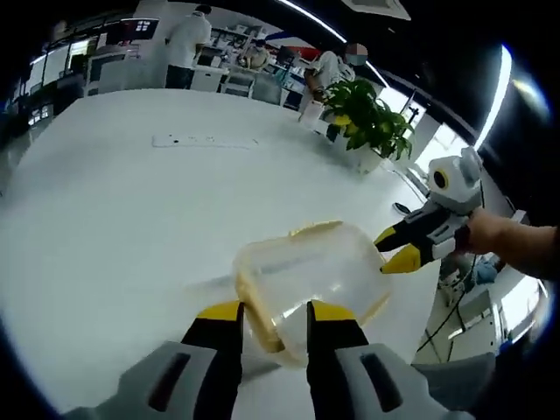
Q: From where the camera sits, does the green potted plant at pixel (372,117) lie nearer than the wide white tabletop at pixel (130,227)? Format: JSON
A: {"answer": false}
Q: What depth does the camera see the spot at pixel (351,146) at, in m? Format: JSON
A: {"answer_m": 0.557}
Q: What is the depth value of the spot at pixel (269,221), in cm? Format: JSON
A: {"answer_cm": 28.0}
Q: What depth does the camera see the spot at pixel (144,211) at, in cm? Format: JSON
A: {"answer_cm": 19.9}
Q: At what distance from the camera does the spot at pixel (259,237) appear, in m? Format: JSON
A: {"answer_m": 0.252}
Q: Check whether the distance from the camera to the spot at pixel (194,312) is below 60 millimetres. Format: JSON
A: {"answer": false}
